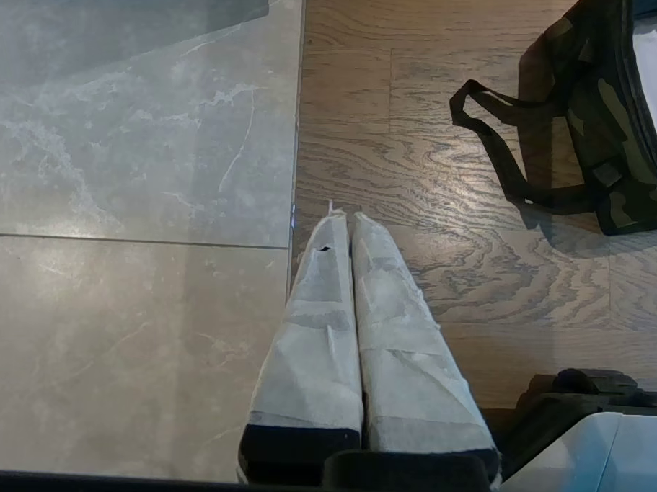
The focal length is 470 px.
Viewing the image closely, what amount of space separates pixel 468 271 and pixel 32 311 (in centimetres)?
57.8

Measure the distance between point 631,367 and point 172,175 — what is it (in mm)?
652

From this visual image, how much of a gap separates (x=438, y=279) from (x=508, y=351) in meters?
0.129

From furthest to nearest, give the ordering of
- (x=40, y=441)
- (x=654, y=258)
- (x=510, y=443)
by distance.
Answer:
(x=654, y=258)
(x=40, y=441)
(x=510, y=443)

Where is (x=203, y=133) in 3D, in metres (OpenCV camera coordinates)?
(-0.168, -0.153, 0.626)

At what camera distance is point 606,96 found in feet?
1.680

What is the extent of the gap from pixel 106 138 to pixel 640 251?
2.403 ft

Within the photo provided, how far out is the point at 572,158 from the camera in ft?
2.083

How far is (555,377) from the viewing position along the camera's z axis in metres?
0.600

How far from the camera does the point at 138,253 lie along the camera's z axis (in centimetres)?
60.0

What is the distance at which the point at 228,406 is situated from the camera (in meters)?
0.579

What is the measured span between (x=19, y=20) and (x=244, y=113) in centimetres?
35.6

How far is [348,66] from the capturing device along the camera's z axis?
644mm

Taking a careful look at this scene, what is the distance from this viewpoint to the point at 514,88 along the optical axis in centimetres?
64.5

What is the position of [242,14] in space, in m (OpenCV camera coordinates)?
(-0.119, -0.326, 0.649)

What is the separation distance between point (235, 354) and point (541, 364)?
0.396 metres

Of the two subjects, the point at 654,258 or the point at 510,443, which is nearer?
the point at 510,443

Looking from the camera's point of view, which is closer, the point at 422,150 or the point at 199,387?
the point at 199,387

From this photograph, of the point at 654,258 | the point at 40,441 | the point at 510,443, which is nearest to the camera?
the point at 510,443

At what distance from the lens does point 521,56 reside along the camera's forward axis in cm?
65.0

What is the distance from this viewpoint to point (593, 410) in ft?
1.171

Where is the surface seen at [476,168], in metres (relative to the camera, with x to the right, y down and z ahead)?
(0.202, -0.104, 0.631)
